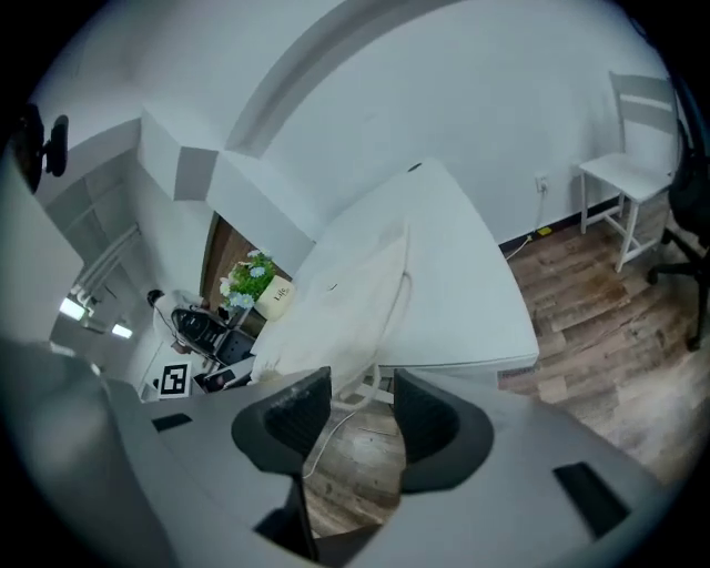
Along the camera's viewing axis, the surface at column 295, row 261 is 43.0 inches out.
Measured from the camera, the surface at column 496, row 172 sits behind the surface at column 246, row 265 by 8.2 inches.
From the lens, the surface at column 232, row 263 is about 63.7 inches away.
